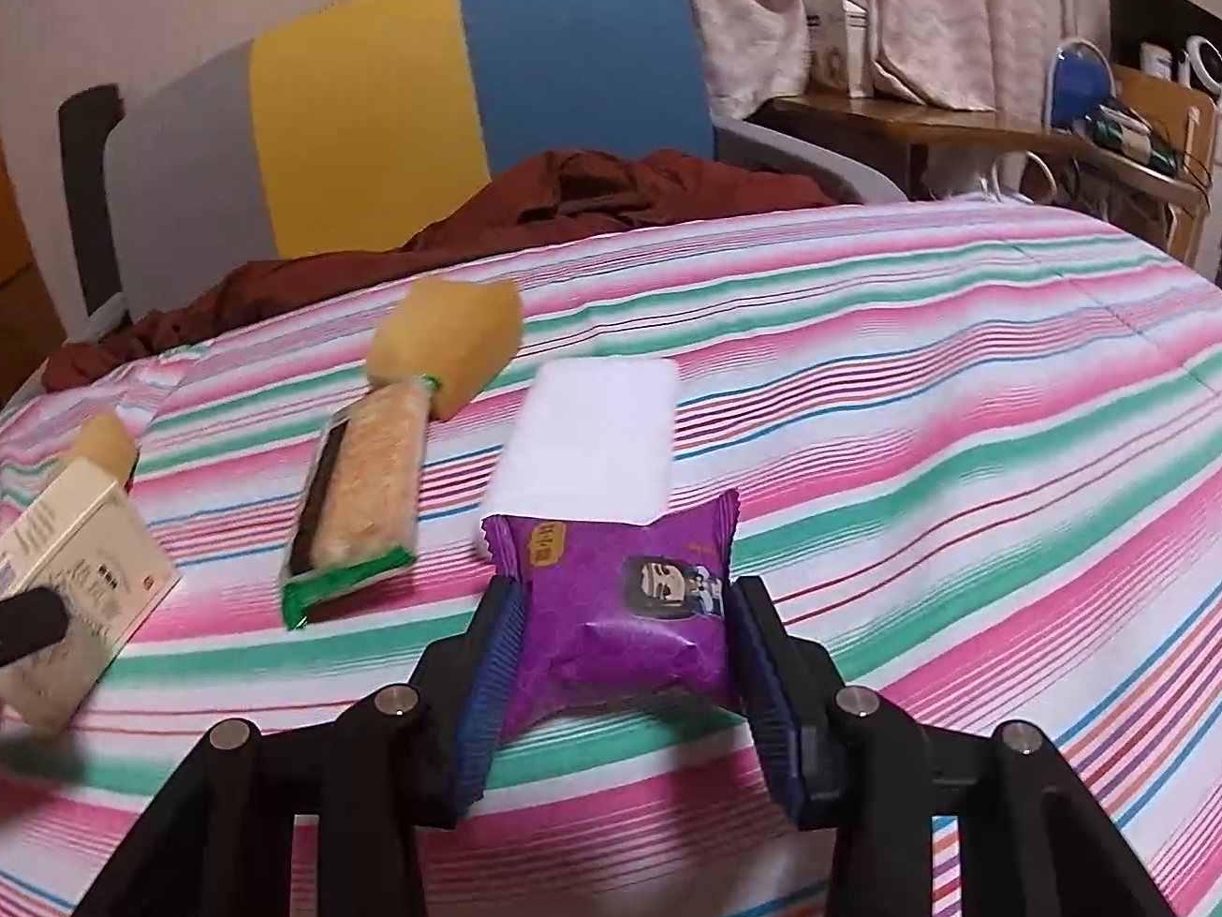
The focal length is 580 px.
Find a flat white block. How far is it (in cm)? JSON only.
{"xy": [596, 435], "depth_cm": 19.8}
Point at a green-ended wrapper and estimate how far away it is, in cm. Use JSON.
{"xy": [361, 495], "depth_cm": 17.4}
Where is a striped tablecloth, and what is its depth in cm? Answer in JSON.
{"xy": [1012, 495], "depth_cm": 17.1}
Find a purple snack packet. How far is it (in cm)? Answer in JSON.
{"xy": [624, 622], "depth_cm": 10.5}
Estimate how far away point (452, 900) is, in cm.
9.4
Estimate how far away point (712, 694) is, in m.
0.104
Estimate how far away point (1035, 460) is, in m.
0.183
